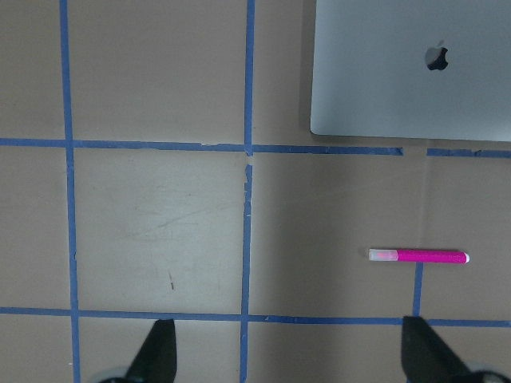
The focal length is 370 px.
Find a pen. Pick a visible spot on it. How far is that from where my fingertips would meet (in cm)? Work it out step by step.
Where the fingertips would meet: at (286, 325), depth ≈ 16.0 cm
Pen: at (417, 257), depth ≈ 50.4 cm
Ahead = object depth − fingertip depth = 50.4 − 16.0 = 34.4 cm
Right of the fingertips ≈ 20.5 cm
Down from the fingertips ≈ 3.0 cm
Total distance = √(ahead² + right² + down²) = √(34.4² + 20.5² + 3.0²) = 40.2 cm
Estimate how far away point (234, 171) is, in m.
0.501
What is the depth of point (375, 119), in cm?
48.2
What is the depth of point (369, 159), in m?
0.498
